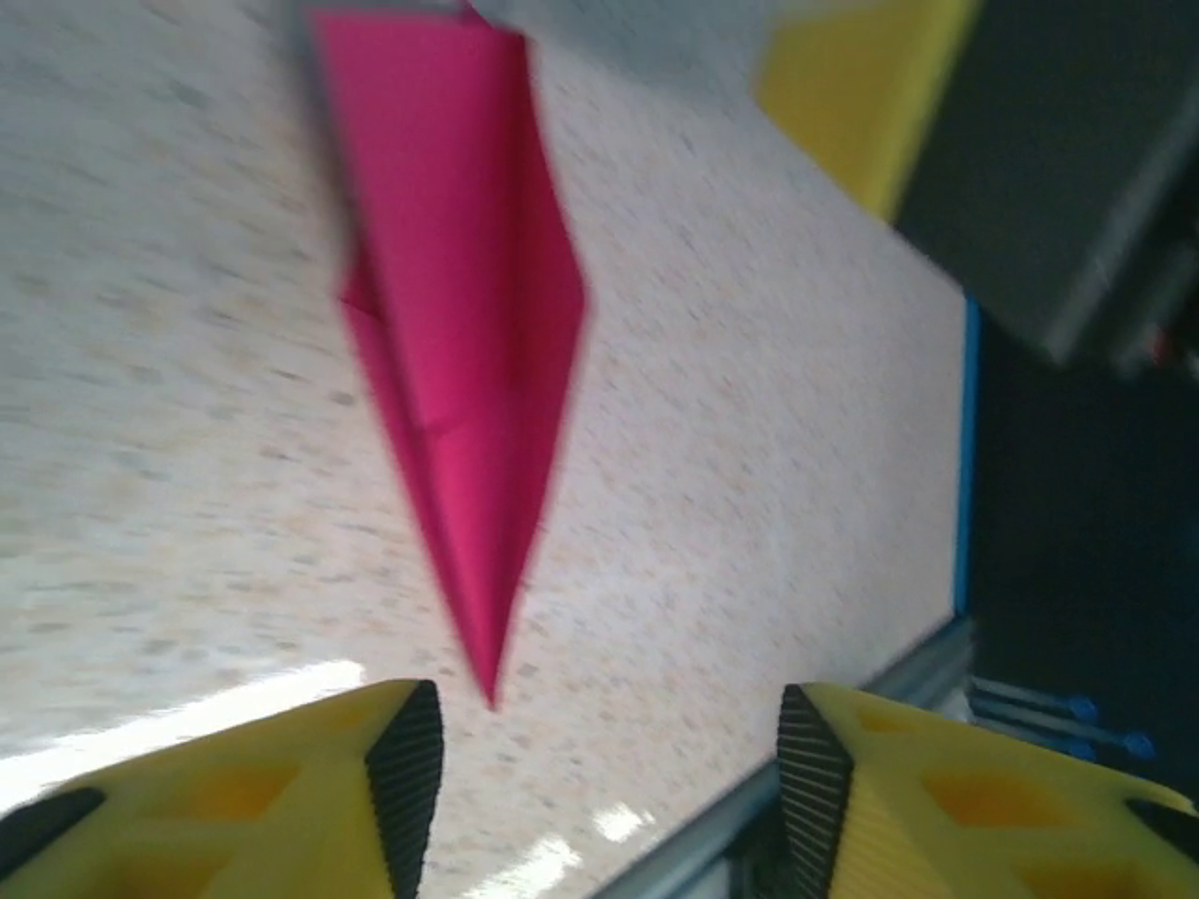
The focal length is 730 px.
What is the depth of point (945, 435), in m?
0.56
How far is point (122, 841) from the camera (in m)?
0.06
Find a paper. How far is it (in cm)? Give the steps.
Position in the image: (463, 291)
Opposite edges: (366, 367), (583, 315)
Apparent size = sqrt((583 - 366)^2 + (367 - 315)^2) = 223 px
Actual size ≈ 6.0 cm
Distance from the camera = focal length * actual size / apparent size = 730 * 6.0 / 223 = 19.6 cm
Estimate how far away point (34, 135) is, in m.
0.14
